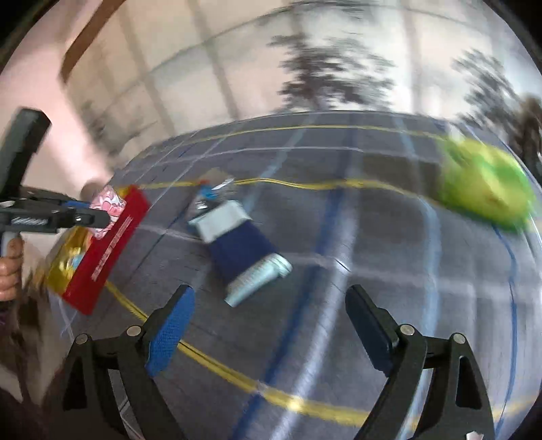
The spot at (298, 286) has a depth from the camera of 16.0 cm.
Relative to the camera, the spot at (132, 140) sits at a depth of 141.1 cm.
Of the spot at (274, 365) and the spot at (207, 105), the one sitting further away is the spot at (207, 105).
